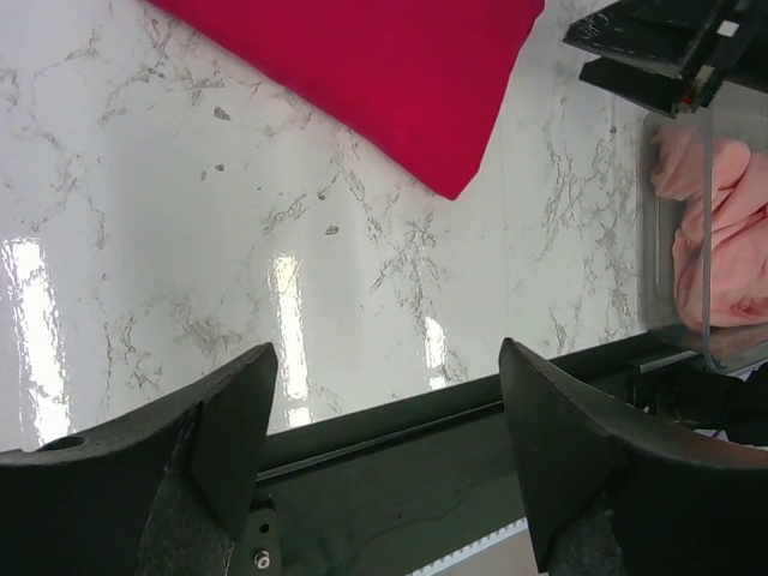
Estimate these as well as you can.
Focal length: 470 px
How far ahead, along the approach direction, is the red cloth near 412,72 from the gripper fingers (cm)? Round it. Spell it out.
twenty-seven centimetres

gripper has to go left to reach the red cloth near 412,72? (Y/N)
N

